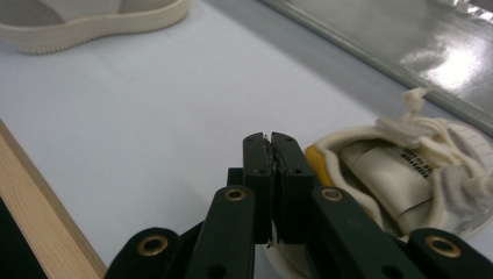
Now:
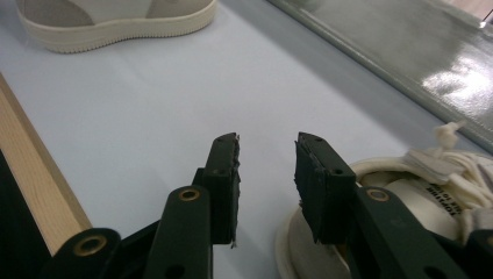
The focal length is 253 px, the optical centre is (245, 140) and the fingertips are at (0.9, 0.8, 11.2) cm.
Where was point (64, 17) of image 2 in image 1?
[32, 16]
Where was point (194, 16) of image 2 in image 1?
[168, 9]
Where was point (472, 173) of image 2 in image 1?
[442, 136]
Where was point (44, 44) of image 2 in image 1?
[13, 46]
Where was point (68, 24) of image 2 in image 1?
[36, 24]
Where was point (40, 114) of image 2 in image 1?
[14, 117]
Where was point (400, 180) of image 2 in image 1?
[375, 149]
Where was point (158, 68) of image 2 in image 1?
[135, 63]
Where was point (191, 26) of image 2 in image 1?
[165, 19]
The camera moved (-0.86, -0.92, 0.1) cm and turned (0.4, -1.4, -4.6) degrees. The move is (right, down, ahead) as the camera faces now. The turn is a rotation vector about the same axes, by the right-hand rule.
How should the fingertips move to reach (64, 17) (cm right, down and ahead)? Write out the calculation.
Same point in image 1: (32, 16)
Lens distortion: small
With the camera's turn undone = (32, 16) rotated by (-0.4, 1.4, 4.6) degrees = (53, 5)
Disparity in y = 5 − 17 = -12 px
Pixels from centre = 5 − 140 = -135 px
Depth = (focal length × move down − pixels from centre × move ahead) ÷ disparity = (253 × (-0.92) − (-135) × 0.1) ÷ (-12) = (-232.76 − (-13.5)) ÷ (-12) = -219.26 ÷ (-12) = 18.3 cm
Right of the camera ≈ -13.3 cm
Down from the camera ≈ -9.0 cm
From the fingertips = (right, down, depth) − fingertips = (-13.3, -9.0, 18.3) − (0.9, 0.8, 11.2) = (-14.2, -9.8, 7.1) cm
Between the fingers? no
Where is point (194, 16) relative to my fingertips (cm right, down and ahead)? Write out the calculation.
Same point in image 1: (168, 9)
Lens distortion: small
With the camera's turn undone = (168, 9) rotated by (-0.4, 1.4, 4.6) degrees = (186, 7)
Disparity in y = 7 − 16 = -9 px, too small to triangulate
Depth ≈ 23.1 cm
Right of the camera = (x − centre x) × depth ÷ focal length = (194 − 245) × 23.1 ÷ 253 = -4.7 cm
Down from the camera = (y − centre y) × depth ÷ focal length = (16 − 140) × 23.1 ÷ 253 = -11.3 cm
From the fingertips = (right, down, depth) − fingertips = (-4.7, -11.3, 23.1) − (0.9, 0.8, 11.2) = (-5.6, -12.1, 11.9) cm
Between the fingers? no
